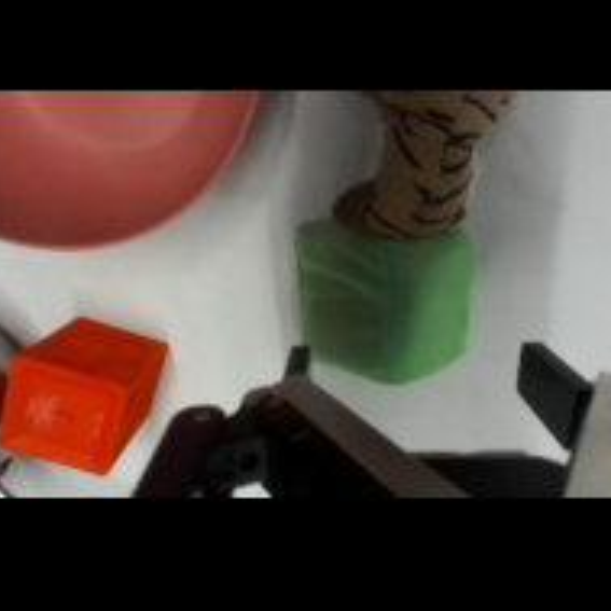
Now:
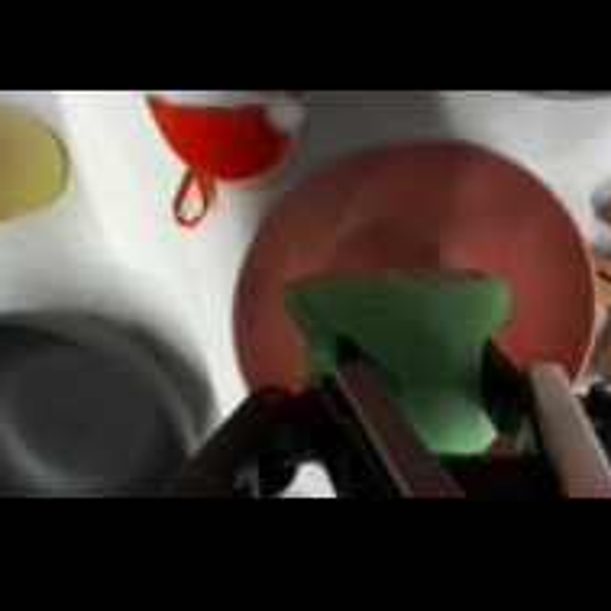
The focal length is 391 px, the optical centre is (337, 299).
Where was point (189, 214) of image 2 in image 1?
out of view
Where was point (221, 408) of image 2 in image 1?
out of view
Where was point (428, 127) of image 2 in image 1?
out of view
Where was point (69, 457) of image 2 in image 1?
out of view
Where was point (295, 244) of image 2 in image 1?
out of view
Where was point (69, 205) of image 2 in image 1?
out of view
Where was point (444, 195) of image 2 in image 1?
out of view
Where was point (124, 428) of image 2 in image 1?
out of view
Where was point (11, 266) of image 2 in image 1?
out of view
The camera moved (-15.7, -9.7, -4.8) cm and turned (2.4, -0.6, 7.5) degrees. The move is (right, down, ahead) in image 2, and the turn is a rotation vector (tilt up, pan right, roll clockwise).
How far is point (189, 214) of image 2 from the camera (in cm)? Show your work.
Same point in image 1: out of view, so can't triangulate
Depth by eye ~ 22.5 cm
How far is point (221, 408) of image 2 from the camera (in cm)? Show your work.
Same point in image 1: out of view, so can't triangulate
Depth by eye ~ 26.1 cm
